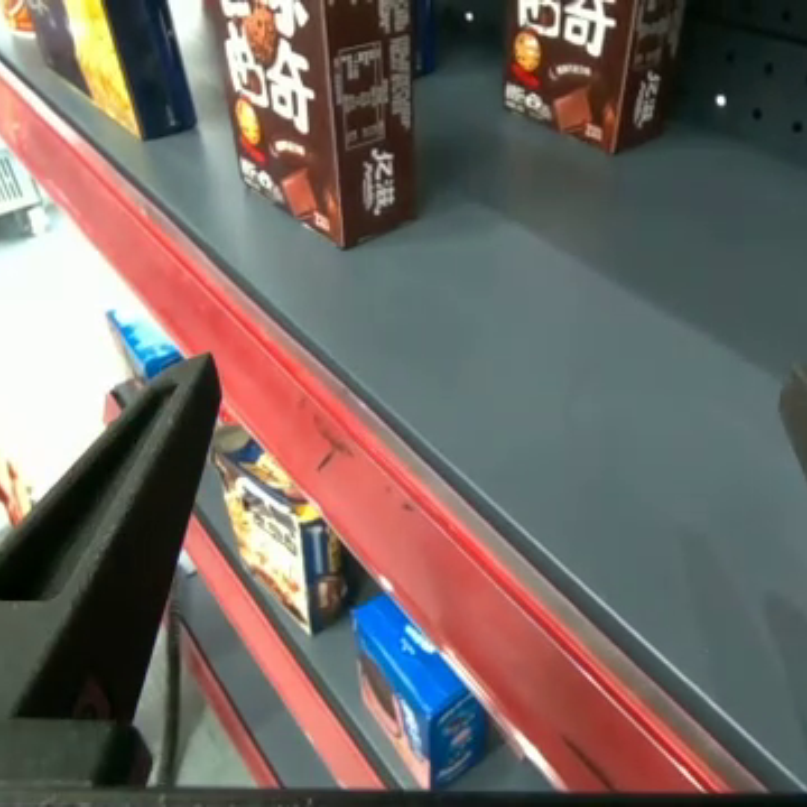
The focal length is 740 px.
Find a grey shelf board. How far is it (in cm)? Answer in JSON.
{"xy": [570, 328], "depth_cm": 30.3}
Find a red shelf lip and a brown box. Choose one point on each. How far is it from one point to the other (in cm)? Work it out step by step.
Red shelf lip: at (604, 731), depth ≈ 20.5 cm
Brown box: at (588, 45), depth ≈ 40.0 cm
Difference across the image ≈ 28.6 cm
Depth difference = 40.0 - 20.5 = 19.5 cm
Straight-line distance = √(difference across the image² + depth difference²) = √(28.6² + 19.5²) = 34.6 cm
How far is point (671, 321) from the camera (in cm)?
30.7
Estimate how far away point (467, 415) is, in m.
0.266
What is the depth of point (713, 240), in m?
0.354
